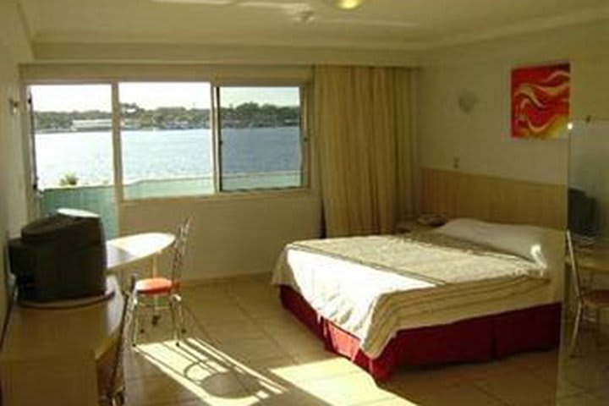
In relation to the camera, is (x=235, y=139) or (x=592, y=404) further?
(x=235, y=139)

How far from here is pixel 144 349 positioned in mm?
4484

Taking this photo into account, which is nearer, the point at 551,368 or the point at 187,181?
the point at 551,368

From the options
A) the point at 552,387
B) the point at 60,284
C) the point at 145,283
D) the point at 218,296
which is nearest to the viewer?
the point at 60,284

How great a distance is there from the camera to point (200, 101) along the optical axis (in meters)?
6.18

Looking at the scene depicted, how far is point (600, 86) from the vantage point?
12.5 ft

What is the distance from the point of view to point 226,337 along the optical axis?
4.73 meters

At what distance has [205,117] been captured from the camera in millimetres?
6238

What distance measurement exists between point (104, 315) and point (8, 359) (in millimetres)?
562

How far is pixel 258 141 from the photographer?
6453 mm

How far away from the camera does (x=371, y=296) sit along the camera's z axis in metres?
3.89

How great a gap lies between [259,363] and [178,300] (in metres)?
0.89

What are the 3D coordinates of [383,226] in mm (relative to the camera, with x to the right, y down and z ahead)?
(805, 237, 6652)

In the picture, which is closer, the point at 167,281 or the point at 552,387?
the point at 552,387

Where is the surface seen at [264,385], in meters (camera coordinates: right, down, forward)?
(-0.24, 1.08, 3.87)

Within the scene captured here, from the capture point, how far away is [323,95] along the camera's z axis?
6.26 meters

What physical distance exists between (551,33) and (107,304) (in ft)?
12.2

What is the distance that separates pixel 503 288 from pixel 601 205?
37.4 inches

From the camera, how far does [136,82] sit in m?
5.89

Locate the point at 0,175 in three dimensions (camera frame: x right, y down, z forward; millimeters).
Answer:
(-1411, -128, 3031)

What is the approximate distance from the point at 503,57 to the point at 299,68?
1.90 meters

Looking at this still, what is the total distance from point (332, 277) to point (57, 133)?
9.70ft

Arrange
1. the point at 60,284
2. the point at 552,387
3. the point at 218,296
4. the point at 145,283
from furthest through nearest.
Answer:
the point at 218,296, the point at 145,283, the point at 552,387, the point at 60,284
